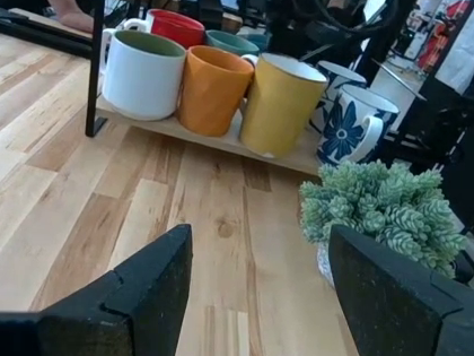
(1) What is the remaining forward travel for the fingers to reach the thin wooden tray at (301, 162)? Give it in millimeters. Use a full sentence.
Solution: In the gripper's forward direction, the gap from the tips to the thin wooden tray at (301, 162) measures 406mm.
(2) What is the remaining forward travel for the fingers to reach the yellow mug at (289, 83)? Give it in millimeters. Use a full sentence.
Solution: In the gripper's forward direction, the gap from the tips to the yellow mug at (289, 83) measures 367mm.
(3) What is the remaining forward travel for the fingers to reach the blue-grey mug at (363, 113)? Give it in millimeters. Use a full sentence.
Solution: In the gripper's forward direction, the gap from the tips to the blue-grey mug at (363, 113) measures 377mm.
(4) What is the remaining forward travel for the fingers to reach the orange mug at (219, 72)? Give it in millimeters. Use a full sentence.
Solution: In the gripper's forward direction, the gap from the tips to the orange mug at (219, 72) measures 362mm.
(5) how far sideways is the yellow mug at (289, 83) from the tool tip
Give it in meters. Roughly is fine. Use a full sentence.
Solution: The side offset from the fingertips to the yellow mug at (289, 83) works out to 0.06m right.
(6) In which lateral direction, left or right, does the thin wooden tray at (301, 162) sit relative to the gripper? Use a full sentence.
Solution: Aligning the TCP with the thin wooden tray at (301, 162) requires a shift to the right.
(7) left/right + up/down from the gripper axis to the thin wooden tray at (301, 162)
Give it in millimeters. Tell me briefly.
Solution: Move the gripper 88mm right and 102mm down.
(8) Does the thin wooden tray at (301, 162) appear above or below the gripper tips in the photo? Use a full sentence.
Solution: In the photo, the thin wooden tray at (301, 162) is above the gripper tips.
